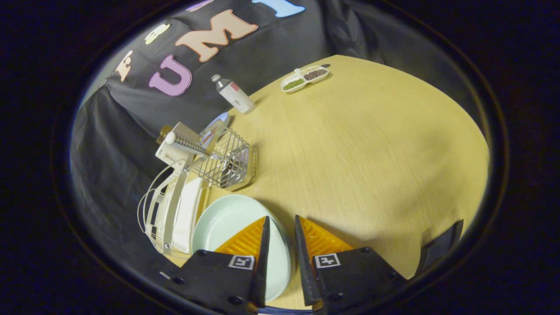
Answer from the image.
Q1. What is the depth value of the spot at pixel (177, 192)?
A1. 19.9cm

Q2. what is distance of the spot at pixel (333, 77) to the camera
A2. 30.1cm

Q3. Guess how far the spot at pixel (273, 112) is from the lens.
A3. 34.2cm

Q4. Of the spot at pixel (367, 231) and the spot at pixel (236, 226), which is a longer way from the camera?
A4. The spot at pixel (236, 226)

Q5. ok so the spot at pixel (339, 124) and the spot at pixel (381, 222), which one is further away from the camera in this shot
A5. The spot at pixel (339, 124)

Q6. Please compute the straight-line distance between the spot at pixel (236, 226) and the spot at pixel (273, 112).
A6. 30.4cm

